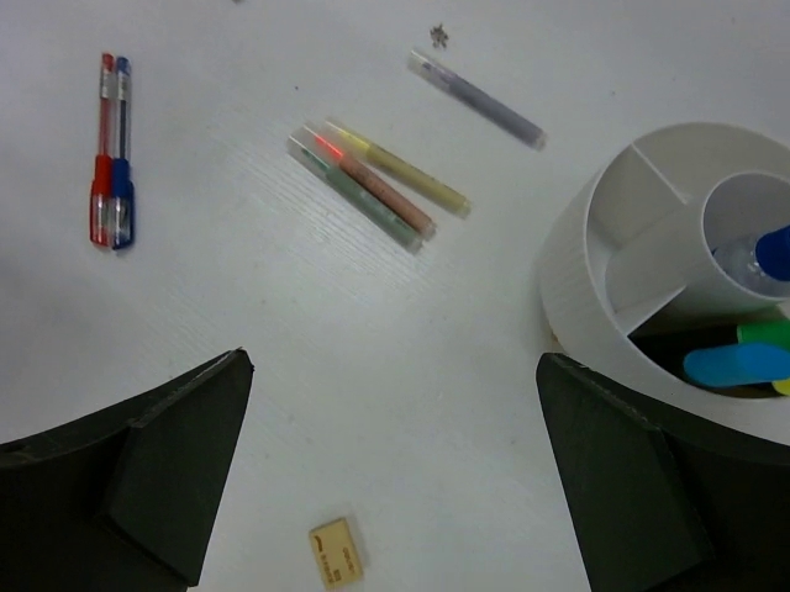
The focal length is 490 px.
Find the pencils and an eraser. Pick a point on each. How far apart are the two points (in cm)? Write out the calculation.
Pencils: pixel (377, 185), depth ~ 33.1 cm
Eraser: pixel (336, 553), depth ~ 27.3 cm
Gap across the image ~ 22.1 cm
Depth gap = 33.1 - 27.3 = 5.8 cm
Distance = sqrt(gap across the image**2 + depth gap**2) = sqrt(22.1**2 + 5.8**2) = 22.8 cm
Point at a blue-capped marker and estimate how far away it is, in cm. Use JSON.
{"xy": [772, 253], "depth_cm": 20.8}
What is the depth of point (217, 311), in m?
0.315
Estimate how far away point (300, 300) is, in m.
0.319
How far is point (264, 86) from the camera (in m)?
0.357
